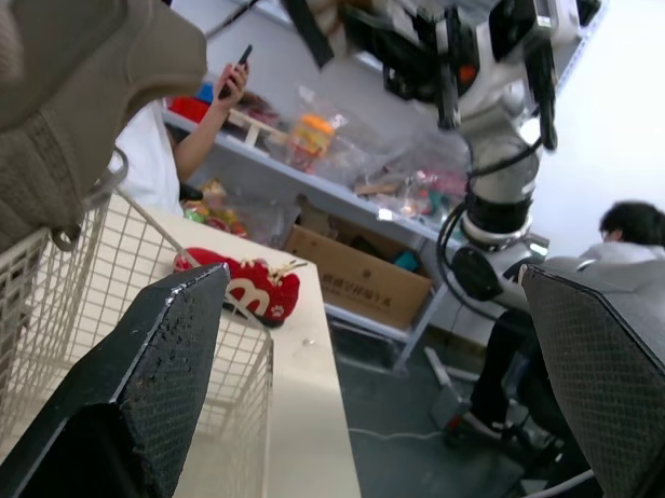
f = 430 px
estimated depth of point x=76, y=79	174 millimeters
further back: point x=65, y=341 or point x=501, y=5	point x=65, y=341
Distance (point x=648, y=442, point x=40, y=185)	213 millimeters
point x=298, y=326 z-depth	584 millimeters
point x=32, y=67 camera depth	165 millimeters
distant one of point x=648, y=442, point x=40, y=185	point x=40, y=185
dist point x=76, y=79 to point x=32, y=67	15 millimeters
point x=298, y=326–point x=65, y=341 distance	315 millimeters
